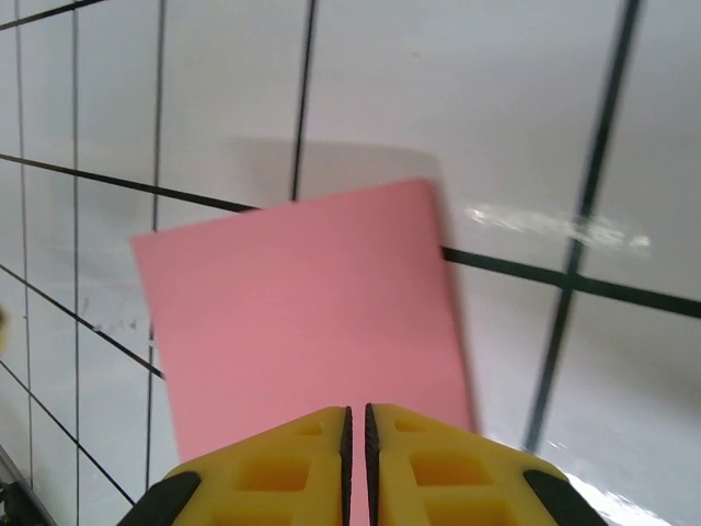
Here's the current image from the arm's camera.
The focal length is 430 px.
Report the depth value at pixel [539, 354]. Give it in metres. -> 0.12
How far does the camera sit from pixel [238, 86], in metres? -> 0.18
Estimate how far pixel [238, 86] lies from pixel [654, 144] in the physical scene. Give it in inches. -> 6
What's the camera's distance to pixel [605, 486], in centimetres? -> 11
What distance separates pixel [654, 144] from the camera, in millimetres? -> 97
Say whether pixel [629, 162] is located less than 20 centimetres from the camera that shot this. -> yes
